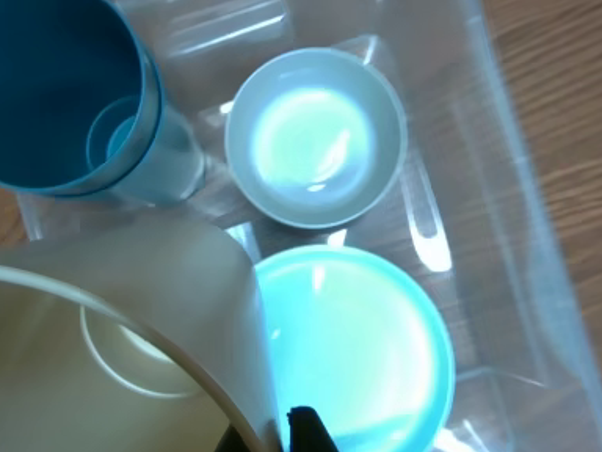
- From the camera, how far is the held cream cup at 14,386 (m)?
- 0.141 m
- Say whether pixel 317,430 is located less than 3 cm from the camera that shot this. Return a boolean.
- false
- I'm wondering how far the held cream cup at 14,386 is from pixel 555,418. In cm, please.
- 40.2 cm
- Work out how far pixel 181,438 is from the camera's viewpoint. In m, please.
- 0.159 m
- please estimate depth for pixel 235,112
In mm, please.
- 354 mm
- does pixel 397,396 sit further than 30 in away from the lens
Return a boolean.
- false
